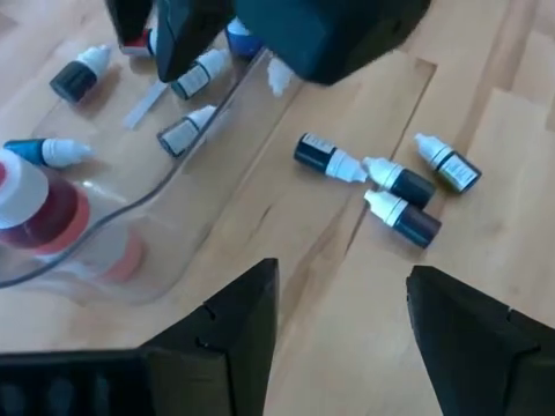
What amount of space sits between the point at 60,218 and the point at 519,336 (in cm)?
16.6

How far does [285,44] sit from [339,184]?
15.1 cm

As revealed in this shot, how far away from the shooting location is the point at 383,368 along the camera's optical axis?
0.643 feet

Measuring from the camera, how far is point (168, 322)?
21.5 cm

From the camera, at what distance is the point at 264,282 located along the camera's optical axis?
0.087m

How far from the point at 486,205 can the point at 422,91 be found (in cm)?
9.6

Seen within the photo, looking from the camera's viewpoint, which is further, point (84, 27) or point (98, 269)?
point (84, 27)

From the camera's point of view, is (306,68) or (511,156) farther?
(511,156)

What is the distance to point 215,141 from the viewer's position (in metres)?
0.260

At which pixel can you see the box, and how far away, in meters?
(190, 173), 0.252 meters

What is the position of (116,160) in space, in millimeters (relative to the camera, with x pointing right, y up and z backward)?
(-106, 32, -260)

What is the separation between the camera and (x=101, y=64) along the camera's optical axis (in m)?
0.282

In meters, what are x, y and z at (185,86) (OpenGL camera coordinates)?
(-0.062, 0.083, -0.261)

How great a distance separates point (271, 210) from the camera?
237mm

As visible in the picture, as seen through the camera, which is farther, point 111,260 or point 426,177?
point 426,177

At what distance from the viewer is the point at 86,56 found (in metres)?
0.277

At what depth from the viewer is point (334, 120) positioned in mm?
261

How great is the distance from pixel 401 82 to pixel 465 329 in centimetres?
23.7
